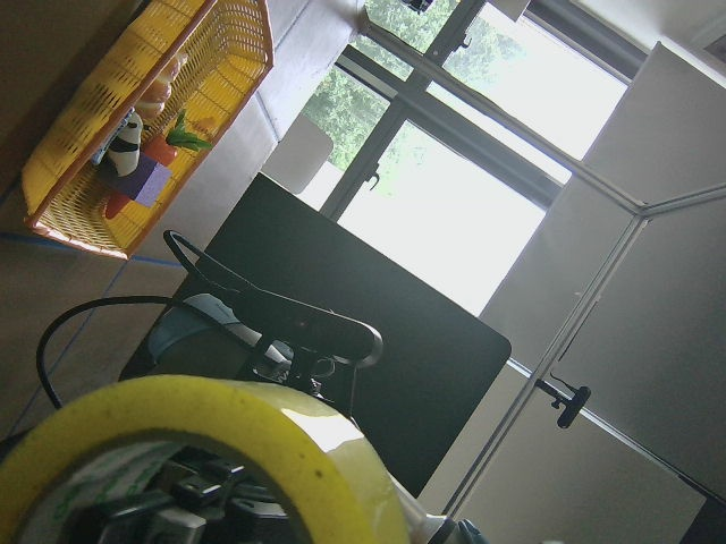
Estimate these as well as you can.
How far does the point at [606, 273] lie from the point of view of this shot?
Looks like 140.3 cm.
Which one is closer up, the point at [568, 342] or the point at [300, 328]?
Pretty sure it's the point at [300, 328].
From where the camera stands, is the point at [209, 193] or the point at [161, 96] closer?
The point at [161, 96] is in front.
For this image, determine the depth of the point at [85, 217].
It's about 72.6 cm away.
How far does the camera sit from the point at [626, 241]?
Roughly 141.3 cm from the viewpoint.
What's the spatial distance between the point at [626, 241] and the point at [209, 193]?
~107.7 cm
